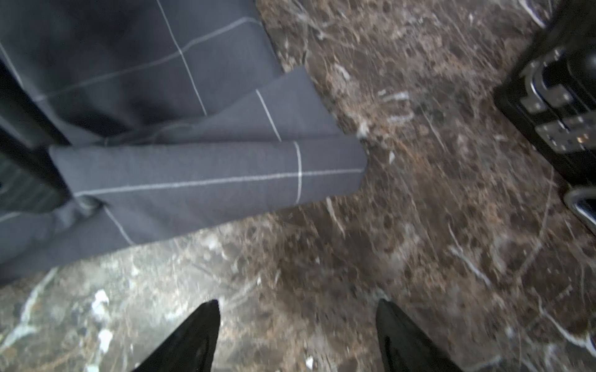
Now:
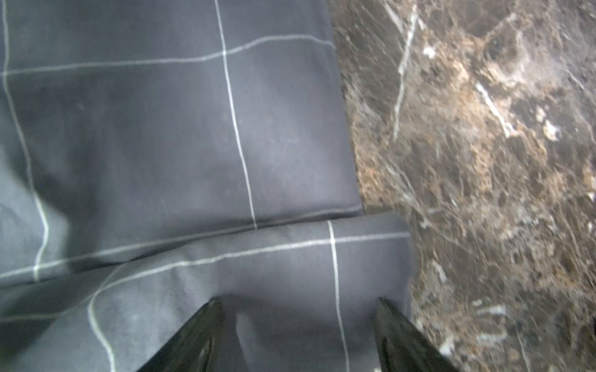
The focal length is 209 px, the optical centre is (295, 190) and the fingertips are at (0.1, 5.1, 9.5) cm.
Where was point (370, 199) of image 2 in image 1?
[270, 23]
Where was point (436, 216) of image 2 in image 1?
[330, 29]
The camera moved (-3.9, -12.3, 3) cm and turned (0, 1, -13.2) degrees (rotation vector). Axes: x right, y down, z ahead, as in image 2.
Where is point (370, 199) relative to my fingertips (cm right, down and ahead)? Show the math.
Match in image 1: (270, 23)
Lens distortion: small
Without the rotation = (270, 23) rotated by (0, -1, 13.2) degrees = (305, 21)
Shift in y = 21 - 199 = -178 px
Pixels from centre = 21 - 190 = -169 px
Depth = (focal length * move down - pixels from centre * move ahead) / shift = (209 * (-12.3) - (-169) * 3) / (-178) = (-2570.7 - (-507)) / (-178) = -2063.7 / (-178) = 11.6 cm
Right of the camera = (x - centre x) * depth / focal length = (370 - 295) * 11.6 / 209 = 4.2 cm
Down from the camera = (y - centre y) * depth / focal length = (199 - 190) * 11.6 / 209 = 0.5 cm
From the fingertips = (right, down, depth) - fingertips = (4.2, 0.5, 11.6) - (0.1, 5.1, 9.5) = (4.1, -4.6, 2.1) cm
Between the fingers? no
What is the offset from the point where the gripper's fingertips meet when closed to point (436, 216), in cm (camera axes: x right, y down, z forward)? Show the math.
Match in image 1: (330, 29)
Lens distortion: small, but non-square pixels can throw off triangulation
Depth by eye ≈ 13.2 cm
Right of the camera = (x - centre x) * depth / focal length = (436 - 295) * 13.2 / 209 = 8.9 cm
Down from the camera = (y - centre y) * depth / focal length = (216 - 190) * 13.2 / 209 = 1.6 cm
From the fingertips = (right, down, depth) - fingertips = (8.9, 1.6, 13.2) - (0.1, 5.1, 9.5) = (8.8, -3.5, 3.7) cm
Between the fingers? no
